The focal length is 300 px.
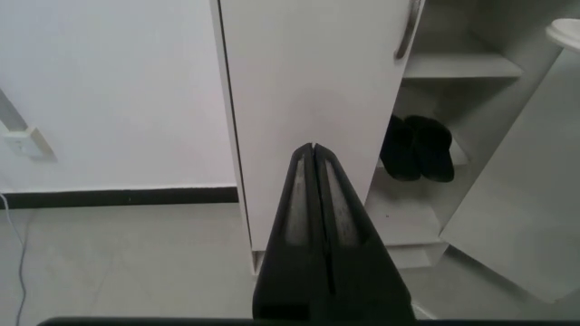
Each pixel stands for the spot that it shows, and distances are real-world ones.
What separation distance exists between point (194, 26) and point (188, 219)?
21.16 inches

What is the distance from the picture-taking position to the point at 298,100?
1.320ft

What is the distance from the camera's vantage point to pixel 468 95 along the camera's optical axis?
24.15 inches

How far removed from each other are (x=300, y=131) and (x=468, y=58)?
321 mm

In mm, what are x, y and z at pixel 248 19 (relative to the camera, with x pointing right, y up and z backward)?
(-43, 161, -324)

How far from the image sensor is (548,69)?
0.427 m

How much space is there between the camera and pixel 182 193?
0.886m

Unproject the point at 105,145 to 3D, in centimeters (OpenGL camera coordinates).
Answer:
(-47.0, 5.5, -76.2)

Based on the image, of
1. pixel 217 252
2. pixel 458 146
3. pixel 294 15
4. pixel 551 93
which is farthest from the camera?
pixel 217 252

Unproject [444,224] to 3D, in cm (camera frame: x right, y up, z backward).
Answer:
(37.3, -13.7, -70.4)

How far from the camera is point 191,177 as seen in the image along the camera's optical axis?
0.855 meters

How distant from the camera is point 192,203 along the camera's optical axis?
2.994 ft

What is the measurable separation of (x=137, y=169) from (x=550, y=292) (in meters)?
0.996

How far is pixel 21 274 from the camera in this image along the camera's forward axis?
0.768m

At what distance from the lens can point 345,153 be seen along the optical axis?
0.479 m

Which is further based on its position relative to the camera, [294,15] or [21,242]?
[21,242]

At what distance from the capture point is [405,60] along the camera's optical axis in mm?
377

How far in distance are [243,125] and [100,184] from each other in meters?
0.654

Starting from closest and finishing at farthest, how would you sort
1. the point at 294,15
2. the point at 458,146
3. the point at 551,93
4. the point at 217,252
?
the point at 294,15 < the point at 551,93 < the point at 458,146 < the point at 217,252

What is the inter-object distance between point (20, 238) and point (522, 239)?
1.238 m

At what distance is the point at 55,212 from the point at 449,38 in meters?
1.133

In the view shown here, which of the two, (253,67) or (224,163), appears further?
(224,163)

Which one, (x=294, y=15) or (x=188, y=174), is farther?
(x=188, y=174)
